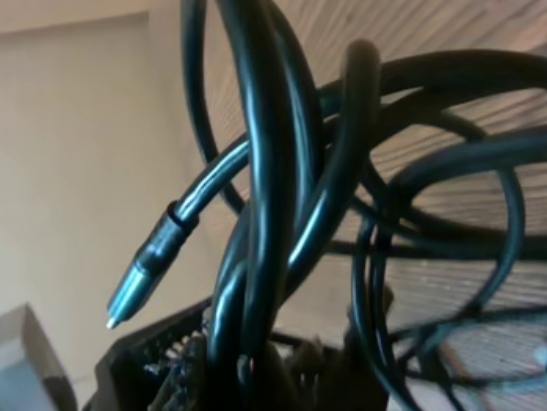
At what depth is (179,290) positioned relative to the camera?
0.95 metres

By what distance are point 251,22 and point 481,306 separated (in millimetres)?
200

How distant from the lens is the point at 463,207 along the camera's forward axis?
0.23 metres

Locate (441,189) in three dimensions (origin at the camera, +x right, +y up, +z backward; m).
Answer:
(0.079, 0.008, -0.246)

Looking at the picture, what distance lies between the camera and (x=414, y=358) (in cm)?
30.4

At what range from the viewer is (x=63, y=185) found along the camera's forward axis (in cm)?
91.7

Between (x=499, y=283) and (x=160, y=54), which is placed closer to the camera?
(x=499, y=283)

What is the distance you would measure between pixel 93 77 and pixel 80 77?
2.3 centimetres

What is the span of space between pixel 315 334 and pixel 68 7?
0.67 m

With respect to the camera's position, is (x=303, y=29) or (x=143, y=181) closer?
(x=303, y=29)

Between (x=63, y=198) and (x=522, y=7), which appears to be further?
(x=63, y=198)

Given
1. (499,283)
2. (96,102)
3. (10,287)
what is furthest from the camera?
(96,102)

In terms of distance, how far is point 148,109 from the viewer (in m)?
0.97

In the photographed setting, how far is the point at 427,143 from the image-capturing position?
24.4cm

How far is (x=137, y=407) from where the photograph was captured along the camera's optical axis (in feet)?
0.69

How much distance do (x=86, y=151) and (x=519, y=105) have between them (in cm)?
86.7

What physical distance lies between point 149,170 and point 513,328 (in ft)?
2.68

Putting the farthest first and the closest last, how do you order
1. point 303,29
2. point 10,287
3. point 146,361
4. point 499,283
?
point 10,287 > point 303,29 > point 146,361 > point 499,283

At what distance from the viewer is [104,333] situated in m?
0.92

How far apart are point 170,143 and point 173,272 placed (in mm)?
245

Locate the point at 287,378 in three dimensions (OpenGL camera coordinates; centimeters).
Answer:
(0.2, -2.5, -7.7)

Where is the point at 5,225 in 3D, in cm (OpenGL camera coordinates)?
(-48.2, -3.5, -88.8)

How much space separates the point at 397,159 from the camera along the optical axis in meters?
0.27
